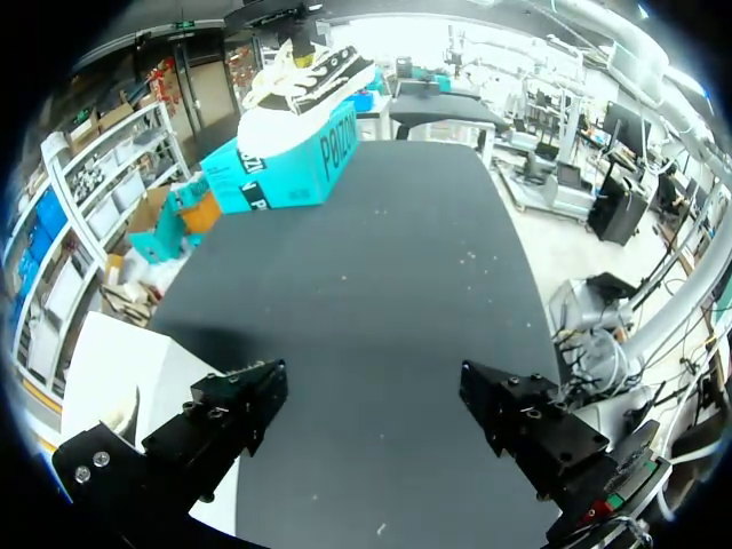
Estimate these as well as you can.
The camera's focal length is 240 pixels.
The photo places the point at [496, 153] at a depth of 2366 millimetres.
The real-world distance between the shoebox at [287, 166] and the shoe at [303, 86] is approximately 223 millimetres.
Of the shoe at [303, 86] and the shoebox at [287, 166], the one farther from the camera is the shoebox.
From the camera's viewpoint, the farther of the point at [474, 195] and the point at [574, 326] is the point at [574, 326].
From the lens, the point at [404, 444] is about 204 millimetres away.
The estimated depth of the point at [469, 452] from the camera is 190 millimetres.
